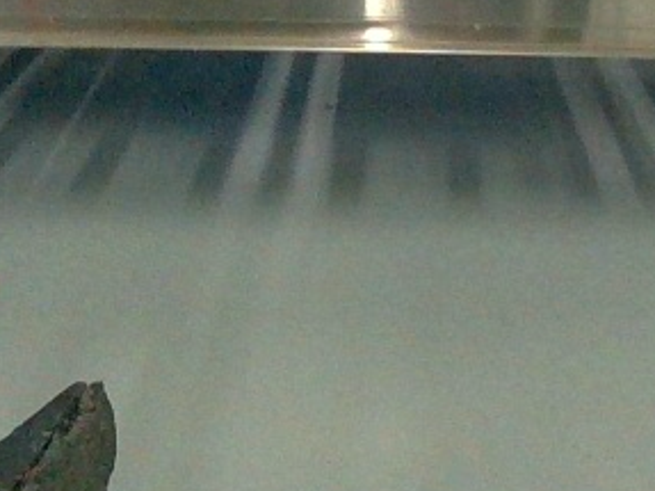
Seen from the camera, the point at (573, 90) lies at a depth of one hundred forty-eight centimetres.
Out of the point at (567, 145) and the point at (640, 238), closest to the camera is the point at (640, 238).
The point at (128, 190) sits one hundred twenty-seven centimetres from the camera.
